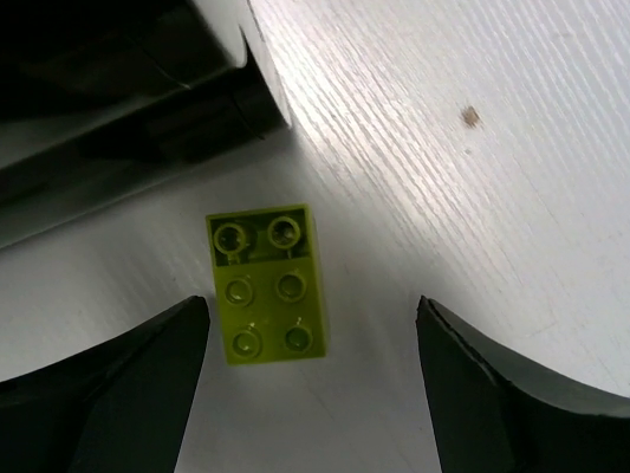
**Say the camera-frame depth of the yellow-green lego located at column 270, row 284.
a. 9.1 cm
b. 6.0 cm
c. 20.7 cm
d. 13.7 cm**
d. 13.7 cm

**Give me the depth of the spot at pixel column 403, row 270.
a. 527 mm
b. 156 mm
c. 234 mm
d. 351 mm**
b. 156 mm

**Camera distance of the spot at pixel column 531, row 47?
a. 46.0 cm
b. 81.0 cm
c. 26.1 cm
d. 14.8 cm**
d. 14.8 cm

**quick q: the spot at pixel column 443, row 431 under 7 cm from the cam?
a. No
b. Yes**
a. No

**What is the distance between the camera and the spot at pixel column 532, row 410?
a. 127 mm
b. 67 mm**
b. 67 mm

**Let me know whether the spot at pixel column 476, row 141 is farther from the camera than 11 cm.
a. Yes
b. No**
a. Yes

